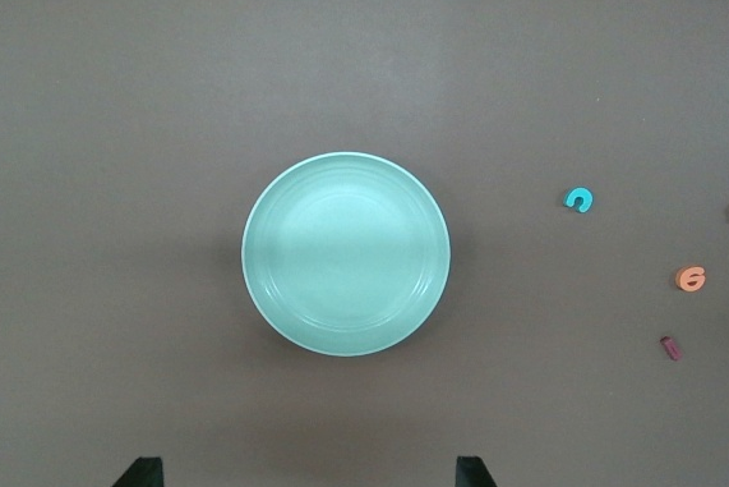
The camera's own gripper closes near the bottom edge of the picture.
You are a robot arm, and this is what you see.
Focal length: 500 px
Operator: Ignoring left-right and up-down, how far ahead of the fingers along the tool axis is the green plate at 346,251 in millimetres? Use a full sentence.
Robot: The forward distance from the fingertips along the approach axis to the green plate at 346,251 is 332 millimetres.
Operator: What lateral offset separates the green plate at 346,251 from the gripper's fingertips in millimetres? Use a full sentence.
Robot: The lateral shift required before the jaws line up with the green plate at 346,251 is 14 millimetres to the right.
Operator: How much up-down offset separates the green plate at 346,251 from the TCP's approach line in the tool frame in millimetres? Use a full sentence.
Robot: The TCP, moving up or down in the tool frame to center on the green plate at 346,251, needs to go 62 millimetres up.
